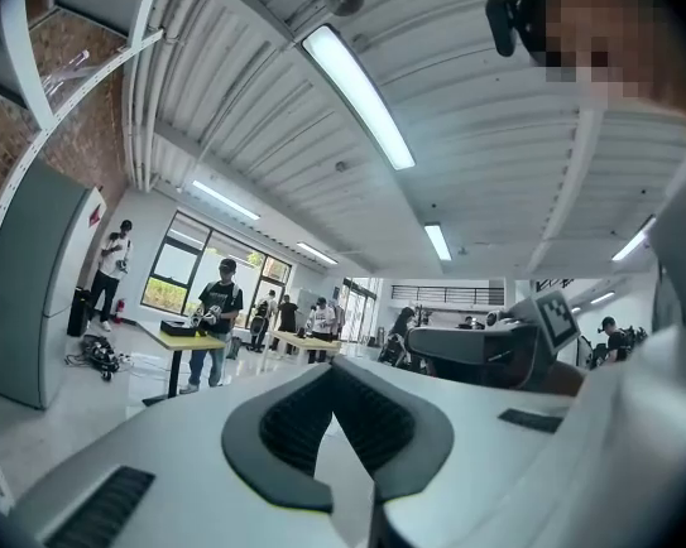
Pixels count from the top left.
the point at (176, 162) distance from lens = 221 centimeters
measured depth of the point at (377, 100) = 94 centimeters
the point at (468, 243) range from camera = 310 centimeters
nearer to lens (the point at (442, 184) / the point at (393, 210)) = the point at (442, 184)
